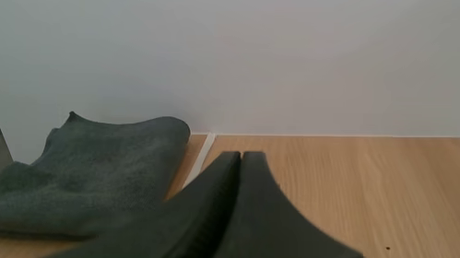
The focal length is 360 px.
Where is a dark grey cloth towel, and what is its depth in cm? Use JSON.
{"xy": [91, 170], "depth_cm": 40.0}
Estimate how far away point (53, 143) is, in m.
0.440
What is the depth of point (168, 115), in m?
0.516
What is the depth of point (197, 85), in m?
0.494
